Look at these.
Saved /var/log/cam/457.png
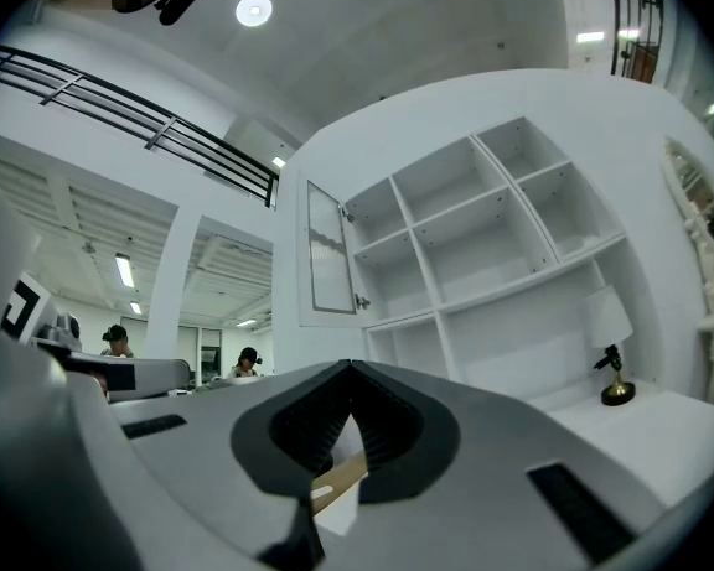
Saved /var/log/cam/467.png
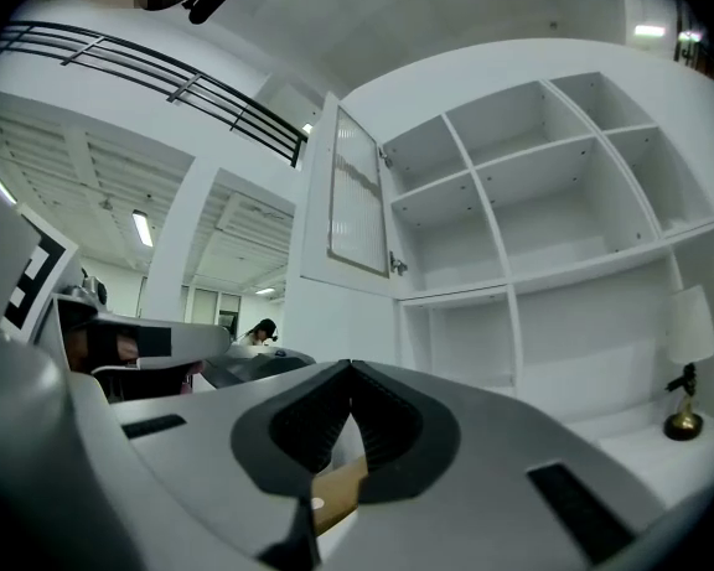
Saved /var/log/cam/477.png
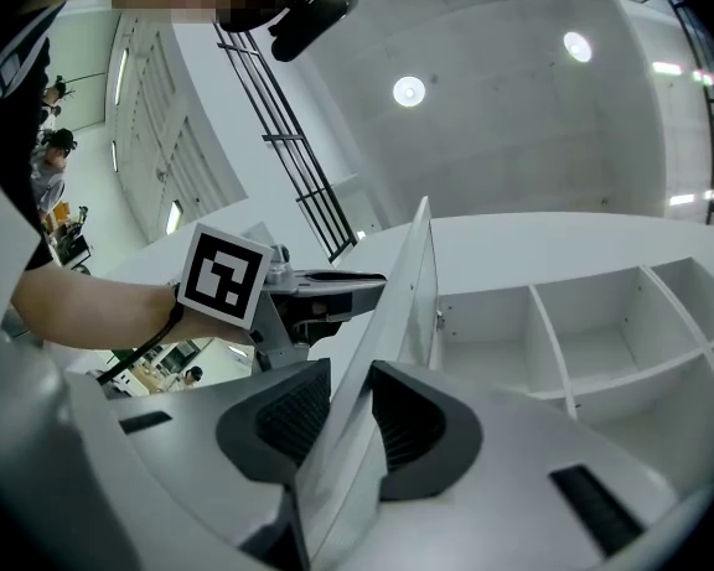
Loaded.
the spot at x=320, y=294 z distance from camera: 17 cm.
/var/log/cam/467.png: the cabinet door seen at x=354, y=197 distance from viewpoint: 42 cm.
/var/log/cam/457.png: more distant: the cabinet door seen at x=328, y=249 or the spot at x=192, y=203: The spot at x=192, y=203.
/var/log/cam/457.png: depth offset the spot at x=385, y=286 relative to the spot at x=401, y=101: -23 cm.
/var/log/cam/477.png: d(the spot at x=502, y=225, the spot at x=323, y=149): 296 cm.
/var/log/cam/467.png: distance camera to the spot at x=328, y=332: 107 cm.
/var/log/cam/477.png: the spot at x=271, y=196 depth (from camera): 140 cm.
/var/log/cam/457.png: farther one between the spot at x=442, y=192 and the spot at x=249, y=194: The spot at x=249, y=194.
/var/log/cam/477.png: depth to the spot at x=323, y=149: 272 cm.
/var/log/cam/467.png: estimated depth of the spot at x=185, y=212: 93 cm.
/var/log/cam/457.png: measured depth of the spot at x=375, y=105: 139 cm.
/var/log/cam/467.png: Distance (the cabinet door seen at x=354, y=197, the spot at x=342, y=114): 34 cm.
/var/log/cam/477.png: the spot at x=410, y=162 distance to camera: 379 cm.
